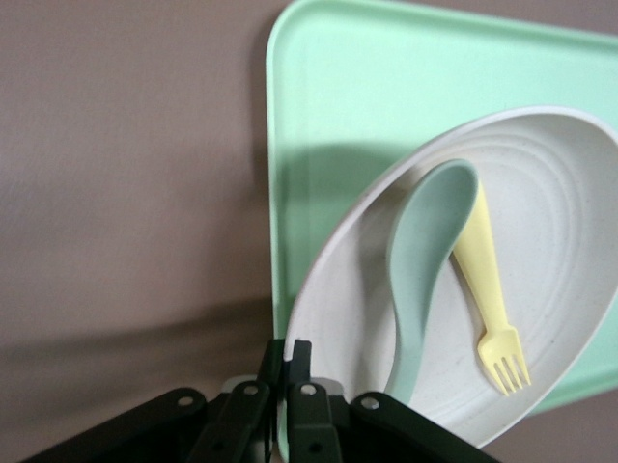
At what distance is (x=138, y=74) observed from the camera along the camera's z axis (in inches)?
6.56

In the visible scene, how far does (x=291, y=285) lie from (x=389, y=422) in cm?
10.9

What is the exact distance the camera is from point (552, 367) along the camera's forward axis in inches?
9.17

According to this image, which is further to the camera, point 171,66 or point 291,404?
point 171,66

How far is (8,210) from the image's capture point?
0.516 ft

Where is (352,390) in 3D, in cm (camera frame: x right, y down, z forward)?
(2.3, 8.9, 21.4)

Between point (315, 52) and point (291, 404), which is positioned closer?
point (291, 404)

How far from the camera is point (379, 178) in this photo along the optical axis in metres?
0.152

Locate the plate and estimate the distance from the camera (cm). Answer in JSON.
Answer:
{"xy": [550, 203], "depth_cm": 20.4}

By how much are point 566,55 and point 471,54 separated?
3.07 inches

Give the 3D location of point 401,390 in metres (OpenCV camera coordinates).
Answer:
(0.050, 0.087, 0.210)

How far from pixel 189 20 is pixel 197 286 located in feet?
0.415

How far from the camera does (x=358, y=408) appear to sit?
0.109m

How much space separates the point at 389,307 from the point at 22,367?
0.180 metres

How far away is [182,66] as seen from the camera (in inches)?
6.78

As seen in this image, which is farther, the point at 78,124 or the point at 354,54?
the point at 354,54

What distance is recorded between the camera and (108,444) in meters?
0.092

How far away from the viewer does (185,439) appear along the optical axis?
107mm
